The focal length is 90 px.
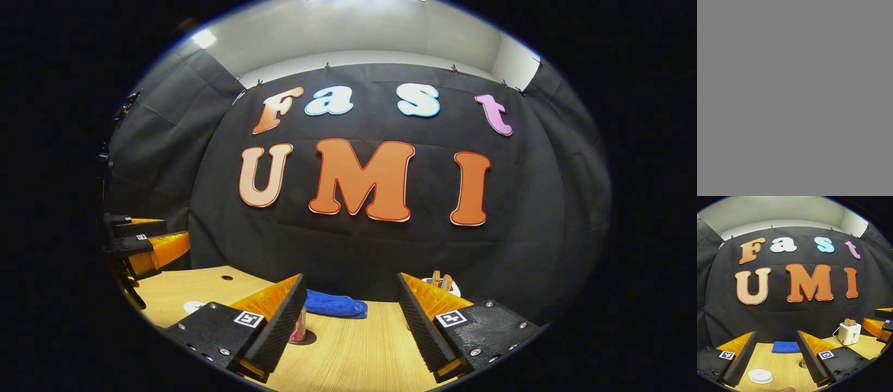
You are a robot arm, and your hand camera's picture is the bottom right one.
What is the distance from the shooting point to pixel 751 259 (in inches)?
25.81

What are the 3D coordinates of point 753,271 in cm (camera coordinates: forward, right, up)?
(64.1, -33.6, 21.4)

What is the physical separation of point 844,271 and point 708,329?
4.516 feet

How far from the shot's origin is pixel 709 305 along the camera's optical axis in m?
0.48

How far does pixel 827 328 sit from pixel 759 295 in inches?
24.65

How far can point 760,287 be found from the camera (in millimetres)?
624

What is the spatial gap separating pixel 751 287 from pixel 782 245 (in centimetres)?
52.2

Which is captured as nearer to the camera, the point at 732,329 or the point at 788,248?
the point at 732,329

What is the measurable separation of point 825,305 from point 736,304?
2.317ft

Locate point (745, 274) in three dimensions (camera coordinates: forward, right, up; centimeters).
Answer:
(62.8, -41.1, 19.0)

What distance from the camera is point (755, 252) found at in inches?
26.63

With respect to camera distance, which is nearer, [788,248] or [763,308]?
[763,308]

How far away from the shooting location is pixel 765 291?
62.2cm

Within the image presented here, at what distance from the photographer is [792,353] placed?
1.483 ft

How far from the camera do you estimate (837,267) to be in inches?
26.98

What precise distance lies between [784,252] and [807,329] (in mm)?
745

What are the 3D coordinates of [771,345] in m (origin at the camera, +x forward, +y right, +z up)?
(0.568, -0.168, -0.477)

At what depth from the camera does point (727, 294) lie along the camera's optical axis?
1.885 ft

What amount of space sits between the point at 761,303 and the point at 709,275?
25.11 inches

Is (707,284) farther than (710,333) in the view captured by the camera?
Yes

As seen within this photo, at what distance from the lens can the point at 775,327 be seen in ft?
2.00
